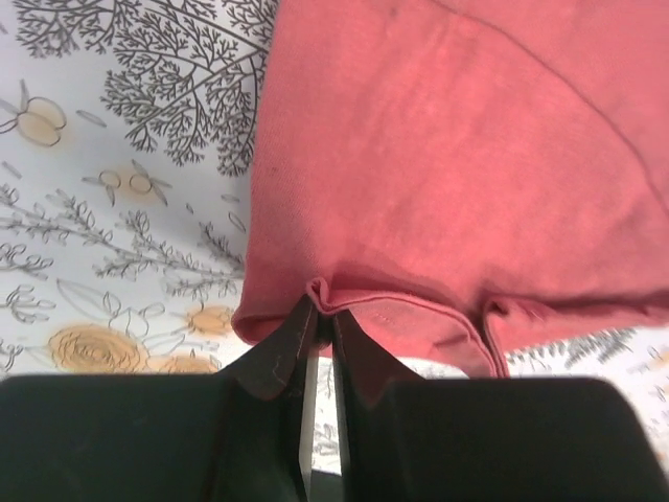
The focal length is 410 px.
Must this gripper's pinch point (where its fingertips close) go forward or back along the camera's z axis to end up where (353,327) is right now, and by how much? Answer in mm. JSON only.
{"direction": "back", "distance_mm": 41}

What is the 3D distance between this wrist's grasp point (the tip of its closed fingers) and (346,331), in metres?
0.04

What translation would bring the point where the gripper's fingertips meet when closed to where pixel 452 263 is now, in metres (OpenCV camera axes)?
(0.049, -0.015, 0.007)

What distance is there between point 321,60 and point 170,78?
41 millimetres

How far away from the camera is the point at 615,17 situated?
110 millimetres

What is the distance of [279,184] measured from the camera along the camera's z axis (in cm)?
12.8

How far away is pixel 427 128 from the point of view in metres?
0.12

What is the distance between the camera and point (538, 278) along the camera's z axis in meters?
0.17

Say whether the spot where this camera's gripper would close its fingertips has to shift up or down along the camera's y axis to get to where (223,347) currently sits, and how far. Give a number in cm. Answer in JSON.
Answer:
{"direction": "down", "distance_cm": 2.4}

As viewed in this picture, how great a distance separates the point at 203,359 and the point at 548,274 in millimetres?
154

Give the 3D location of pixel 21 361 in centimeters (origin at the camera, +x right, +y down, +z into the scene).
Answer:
(-13.4, 4.7, 17.8)

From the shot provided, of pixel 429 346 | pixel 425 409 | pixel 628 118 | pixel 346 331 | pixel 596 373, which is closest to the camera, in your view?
pixel 425 409

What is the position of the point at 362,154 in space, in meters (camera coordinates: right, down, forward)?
(0.011, -0.031, 0.129)

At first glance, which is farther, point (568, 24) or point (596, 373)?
point (596, 373)

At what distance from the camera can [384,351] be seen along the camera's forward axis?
92mm

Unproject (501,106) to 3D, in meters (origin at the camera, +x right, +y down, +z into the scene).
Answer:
(0.053, -0.045, 0.122)

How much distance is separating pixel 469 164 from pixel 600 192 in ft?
0.17

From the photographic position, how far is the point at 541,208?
14.6 centimetres

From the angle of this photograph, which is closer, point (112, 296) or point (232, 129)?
point (232, 129)

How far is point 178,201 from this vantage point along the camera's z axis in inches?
5.34

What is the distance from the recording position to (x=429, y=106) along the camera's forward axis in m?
0.12

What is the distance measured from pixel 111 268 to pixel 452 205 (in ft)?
0.41

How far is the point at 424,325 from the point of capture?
0.560 feet

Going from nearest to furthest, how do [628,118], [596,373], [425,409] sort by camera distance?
[425,409]
[628,118]
[596,373]

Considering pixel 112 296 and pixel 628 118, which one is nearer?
pixel 628 118

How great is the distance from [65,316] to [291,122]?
12.2 centimetres

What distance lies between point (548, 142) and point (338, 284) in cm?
8.5
